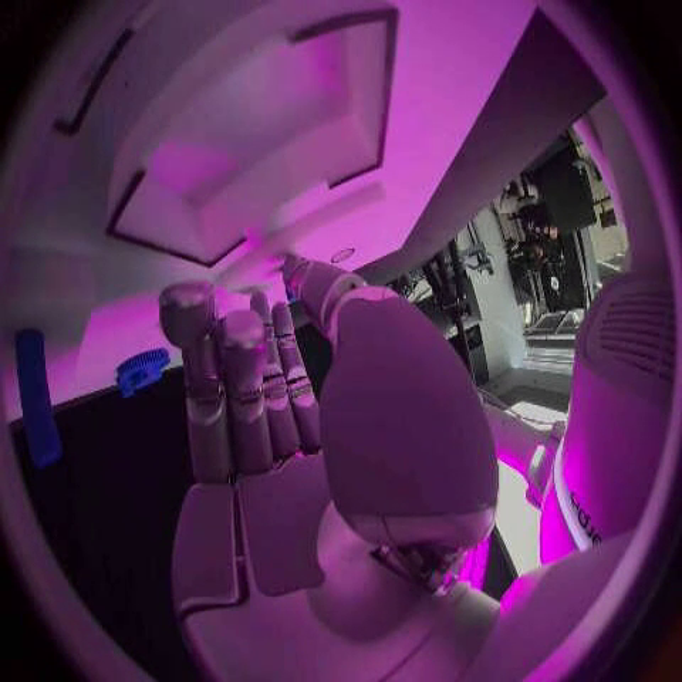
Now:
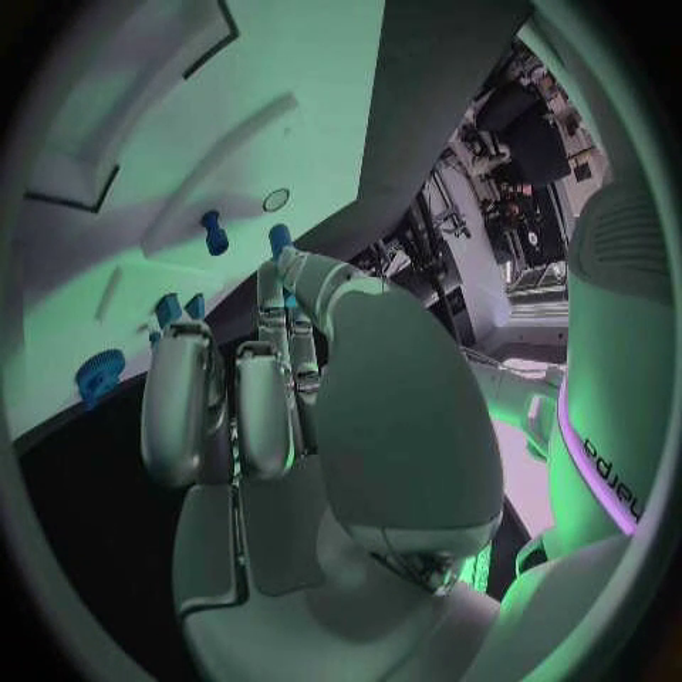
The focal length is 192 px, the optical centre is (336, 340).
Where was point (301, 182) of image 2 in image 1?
[364, 240]
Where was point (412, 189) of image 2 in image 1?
[449, 236]
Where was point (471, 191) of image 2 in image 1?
[497, 228]
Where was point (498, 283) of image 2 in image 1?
[516, 323]
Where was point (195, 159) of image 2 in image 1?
[288, 221]
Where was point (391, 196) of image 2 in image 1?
[429, 244]
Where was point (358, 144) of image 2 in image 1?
[418, 212]
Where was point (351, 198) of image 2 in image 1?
[397, 247]
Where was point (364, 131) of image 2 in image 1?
[426, 203]
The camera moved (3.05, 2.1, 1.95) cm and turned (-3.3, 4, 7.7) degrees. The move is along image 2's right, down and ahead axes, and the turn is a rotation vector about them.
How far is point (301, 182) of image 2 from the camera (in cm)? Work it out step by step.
In image 1: (364, 240)
Lens distortion: too large to triangulate
Depth: about 12.9 cm
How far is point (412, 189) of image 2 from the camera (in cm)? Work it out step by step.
In image 1: (449, 236)
Lens distortion: too large to triangulate
Depth: about 29.8 cm
